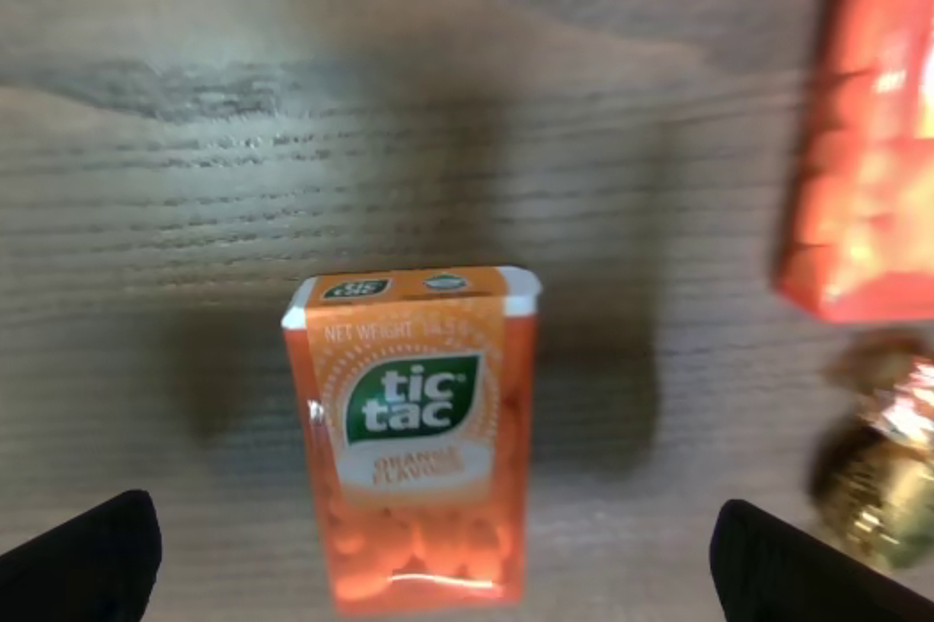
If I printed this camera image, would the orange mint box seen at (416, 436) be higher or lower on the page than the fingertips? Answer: Higher.
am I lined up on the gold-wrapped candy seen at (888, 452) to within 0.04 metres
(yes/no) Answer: No.
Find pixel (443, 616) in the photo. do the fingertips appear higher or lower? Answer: Higher.
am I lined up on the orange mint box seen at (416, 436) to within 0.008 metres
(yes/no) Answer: No.
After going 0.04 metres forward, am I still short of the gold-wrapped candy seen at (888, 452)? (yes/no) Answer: No.
